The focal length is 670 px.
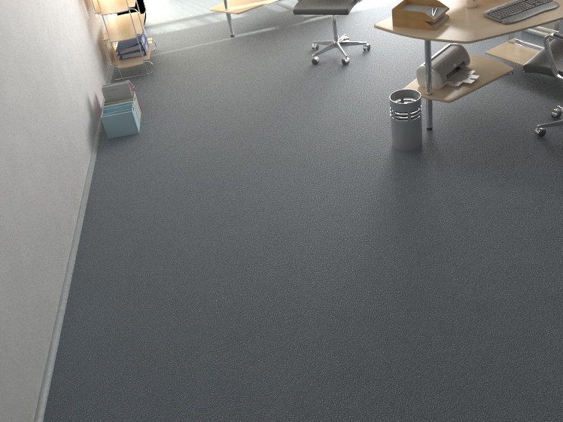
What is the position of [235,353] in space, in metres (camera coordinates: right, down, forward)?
(-0.23, 0.70, 3.28)

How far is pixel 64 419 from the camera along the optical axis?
10.2ft

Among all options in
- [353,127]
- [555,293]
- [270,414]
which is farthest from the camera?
[353,127]

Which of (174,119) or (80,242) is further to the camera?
(174,119)

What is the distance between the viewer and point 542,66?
4.07 m

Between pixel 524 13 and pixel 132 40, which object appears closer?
pixel 524 13

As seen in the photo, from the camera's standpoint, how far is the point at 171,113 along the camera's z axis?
217 inches

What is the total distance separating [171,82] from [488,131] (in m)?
2.89

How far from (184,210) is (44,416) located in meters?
1.61

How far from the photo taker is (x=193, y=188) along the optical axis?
14.9 feet

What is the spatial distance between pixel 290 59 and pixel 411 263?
302 centimetres

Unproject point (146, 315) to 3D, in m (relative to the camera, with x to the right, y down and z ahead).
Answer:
(-0.72, 0.56, 3.60)

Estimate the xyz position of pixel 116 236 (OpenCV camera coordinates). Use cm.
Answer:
(-104, 16, 423)

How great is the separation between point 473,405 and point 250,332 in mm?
1139

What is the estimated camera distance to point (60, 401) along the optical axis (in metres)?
3.21

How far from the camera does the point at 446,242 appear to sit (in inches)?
146

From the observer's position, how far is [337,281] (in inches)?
141

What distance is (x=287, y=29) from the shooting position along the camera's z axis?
21.9 feet

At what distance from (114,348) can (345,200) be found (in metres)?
1.65

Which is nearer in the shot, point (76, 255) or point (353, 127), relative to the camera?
point (76, 255)

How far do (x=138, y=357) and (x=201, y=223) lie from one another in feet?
3.57

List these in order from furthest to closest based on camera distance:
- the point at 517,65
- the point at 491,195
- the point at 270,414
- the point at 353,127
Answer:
the point at 517,65, the point at 353,127, the point at 491,195, the point at 270,414

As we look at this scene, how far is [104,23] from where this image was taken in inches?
260
